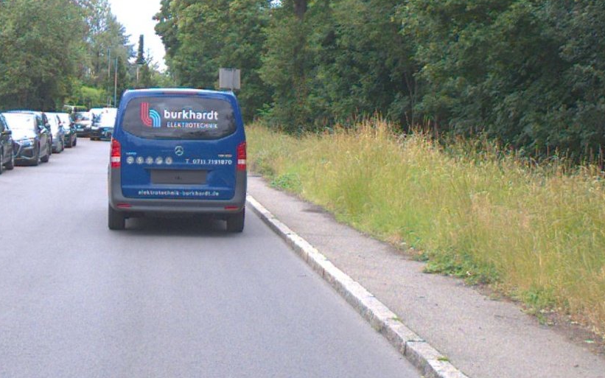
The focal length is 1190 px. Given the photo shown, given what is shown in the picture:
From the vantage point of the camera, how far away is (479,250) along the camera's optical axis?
39.6ft

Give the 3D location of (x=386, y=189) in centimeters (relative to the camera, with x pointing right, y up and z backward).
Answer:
(131, 0, -1889)

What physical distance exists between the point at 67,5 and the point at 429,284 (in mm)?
60388

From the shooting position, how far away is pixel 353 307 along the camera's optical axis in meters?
9.99

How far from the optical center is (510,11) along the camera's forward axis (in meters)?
30.7

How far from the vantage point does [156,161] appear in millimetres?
14914

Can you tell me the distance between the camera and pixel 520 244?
35.0ft

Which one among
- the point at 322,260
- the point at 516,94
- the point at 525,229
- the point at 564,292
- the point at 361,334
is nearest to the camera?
the point at 361,334

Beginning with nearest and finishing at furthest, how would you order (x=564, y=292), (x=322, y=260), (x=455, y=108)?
(x=564, y=292)
(x=322, y=260)
(x=455, y=108)

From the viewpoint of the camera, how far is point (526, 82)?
121 ft

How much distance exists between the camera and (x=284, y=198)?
72.6 ft

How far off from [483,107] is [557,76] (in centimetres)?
1032

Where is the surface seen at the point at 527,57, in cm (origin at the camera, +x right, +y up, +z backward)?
(654, 367, -3522)

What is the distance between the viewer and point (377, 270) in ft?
38.9

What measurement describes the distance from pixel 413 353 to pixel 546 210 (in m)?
4.12

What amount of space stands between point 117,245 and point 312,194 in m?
8.34

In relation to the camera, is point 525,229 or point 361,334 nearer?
point 361,334

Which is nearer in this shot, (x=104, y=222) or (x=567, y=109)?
(x=104, y=222)

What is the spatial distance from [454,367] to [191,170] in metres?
8.21

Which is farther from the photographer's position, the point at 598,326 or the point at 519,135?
the point at 519,135

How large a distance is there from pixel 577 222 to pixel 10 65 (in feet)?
196

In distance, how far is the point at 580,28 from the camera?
2657 cm

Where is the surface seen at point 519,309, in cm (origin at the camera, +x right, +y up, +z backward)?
(170, -90, -963)
